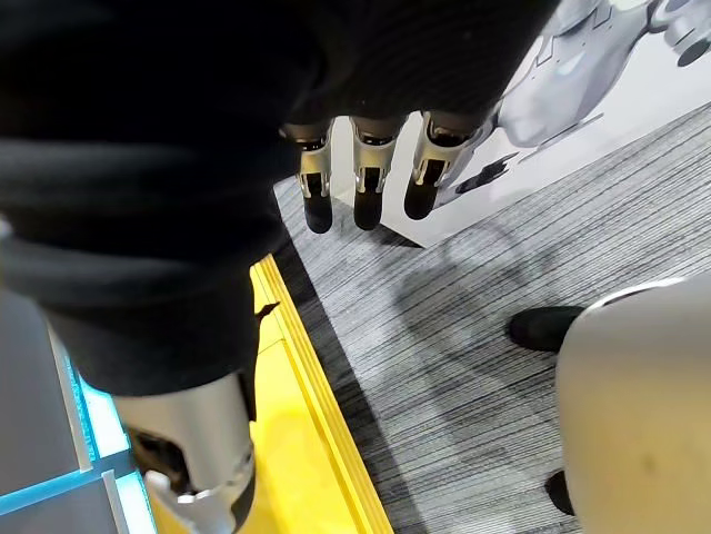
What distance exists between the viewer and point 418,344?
59.2cm

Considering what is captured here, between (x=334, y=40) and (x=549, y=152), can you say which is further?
(x=549, y=152)

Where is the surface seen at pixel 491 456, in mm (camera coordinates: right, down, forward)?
(234, 282, 535)

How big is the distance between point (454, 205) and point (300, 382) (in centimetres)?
33.0

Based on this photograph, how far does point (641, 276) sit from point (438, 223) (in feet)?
0.922

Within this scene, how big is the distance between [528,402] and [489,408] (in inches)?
2.31

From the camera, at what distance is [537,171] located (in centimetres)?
44.3

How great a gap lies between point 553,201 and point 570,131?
0.155 metres

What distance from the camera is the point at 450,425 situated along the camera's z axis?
56.5cm

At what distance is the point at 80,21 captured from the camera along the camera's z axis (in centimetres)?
3.5

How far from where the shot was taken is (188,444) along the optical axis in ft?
0.223

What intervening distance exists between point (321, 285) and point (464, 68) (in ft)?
2.082

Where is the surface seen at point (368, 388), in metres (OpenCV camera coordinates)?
(0.043, 0.206, 0.639)

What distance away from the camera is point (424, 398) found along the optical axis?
0.586m

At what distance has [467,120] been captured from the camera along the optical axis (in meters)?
0.093

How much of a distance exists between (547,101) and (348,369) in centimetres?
52.7

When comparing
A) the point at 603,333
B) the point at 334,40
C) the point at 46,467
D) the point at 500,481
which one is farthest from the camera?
the point at 46,467

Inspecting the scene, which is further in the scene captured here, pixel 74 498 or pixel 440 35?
pixel 74 498

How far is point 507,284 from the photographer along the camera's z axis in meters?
0.527

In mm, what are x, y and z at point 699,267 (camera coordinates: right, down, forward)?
(458, -17, 422)

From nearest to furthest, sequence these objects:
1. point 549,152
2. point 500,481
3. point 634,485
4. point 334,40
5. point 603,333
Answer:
point 334,40, point 634,485, point 603,333, point 549,152, point 500,481

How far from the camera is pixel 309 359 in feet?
1.660

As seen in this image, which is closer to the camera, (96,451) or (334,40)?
(334,40)
